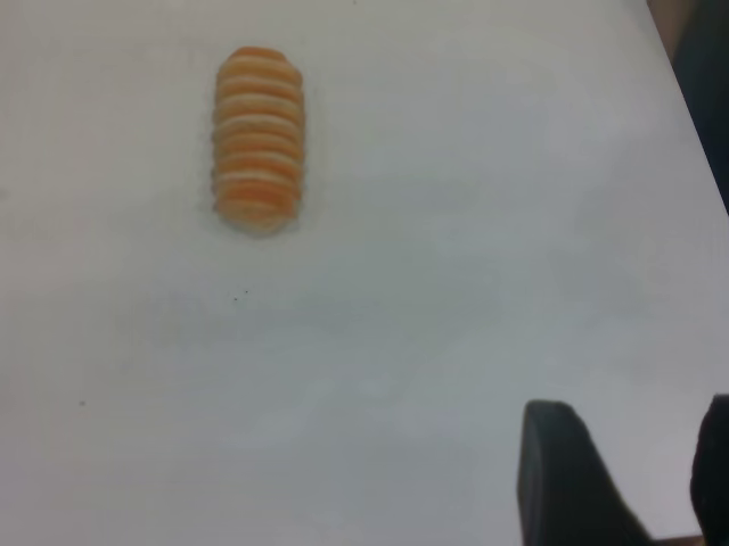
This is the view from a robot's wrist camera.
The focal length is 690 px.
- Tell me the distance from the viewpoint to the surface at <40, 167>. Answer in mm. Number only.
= 503
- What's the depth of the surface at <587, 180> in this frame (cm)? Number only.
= 50.3
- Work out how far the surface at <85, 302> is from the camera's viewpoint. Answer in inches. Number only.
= 18.0
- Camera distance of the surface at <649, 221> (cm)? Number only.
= 48.8
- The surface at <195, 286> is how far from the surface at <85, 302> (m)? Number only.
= 0.071
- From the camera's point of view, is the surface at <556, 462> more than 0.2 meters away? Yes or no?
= No
